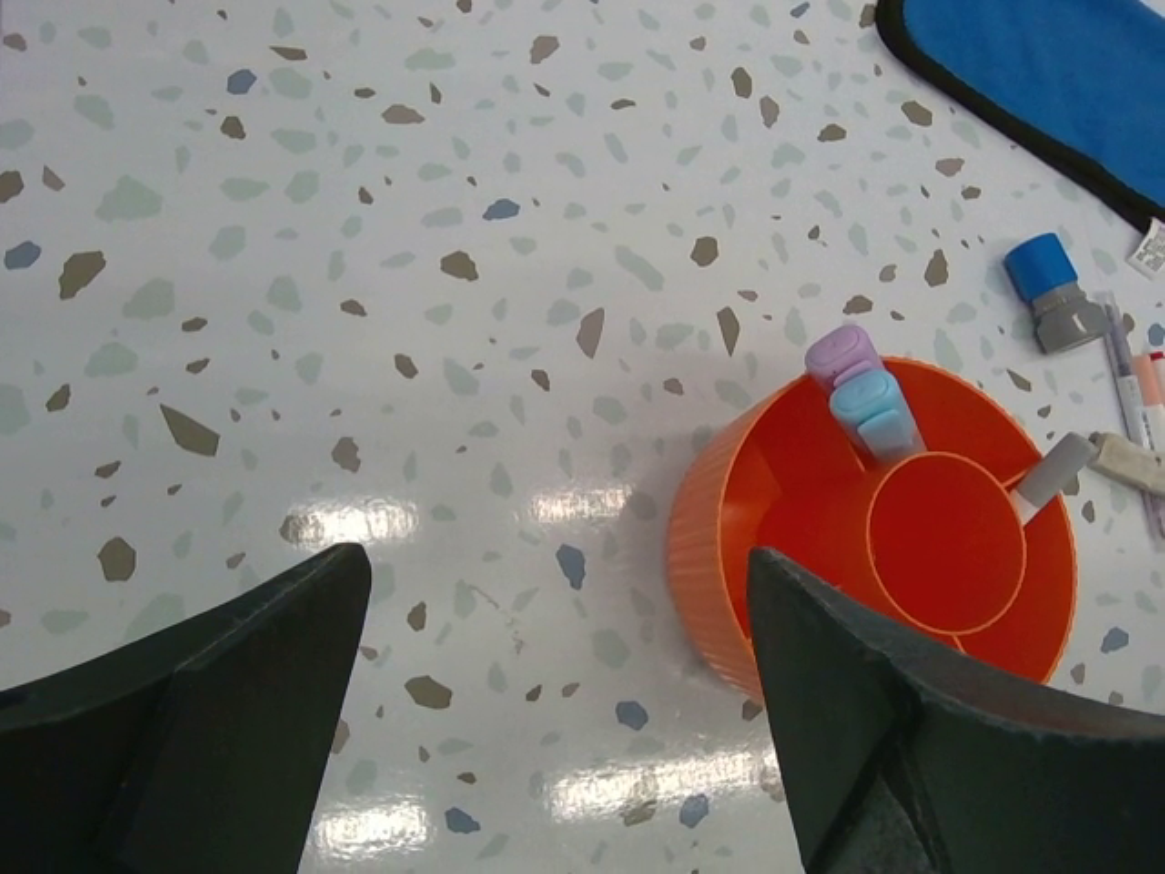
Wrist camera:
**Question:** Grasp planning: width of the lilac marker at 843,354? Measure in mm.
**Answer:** 23

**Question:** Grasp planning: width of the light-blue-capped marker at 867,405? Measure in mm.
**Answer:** 21

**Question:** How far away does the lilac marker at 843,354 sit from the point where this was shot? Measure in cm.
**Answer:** 24.8

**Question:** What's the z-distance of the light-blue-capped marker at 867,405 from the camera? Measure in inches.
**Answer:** 9.4

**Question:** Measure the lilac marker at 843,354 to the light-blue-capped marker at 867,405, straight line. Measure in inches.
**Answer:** 0.8

